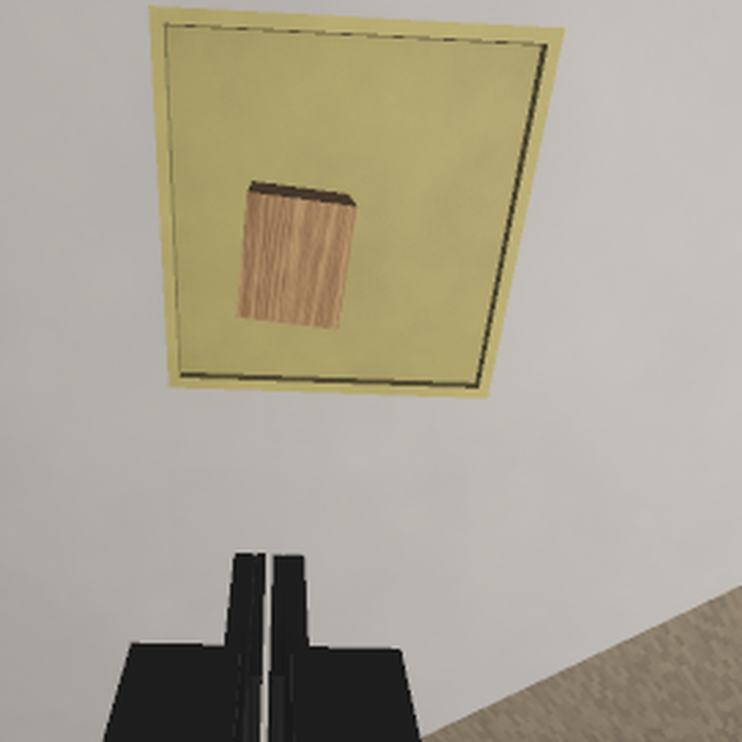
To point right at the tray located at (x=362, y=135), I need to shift 1.6 in right and 2.4 in up.
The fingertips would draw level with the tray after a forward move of 9.8 in.
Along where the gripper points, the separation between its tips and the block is 8.1 in.
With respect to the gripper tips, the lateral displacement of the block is 0.3 in right.
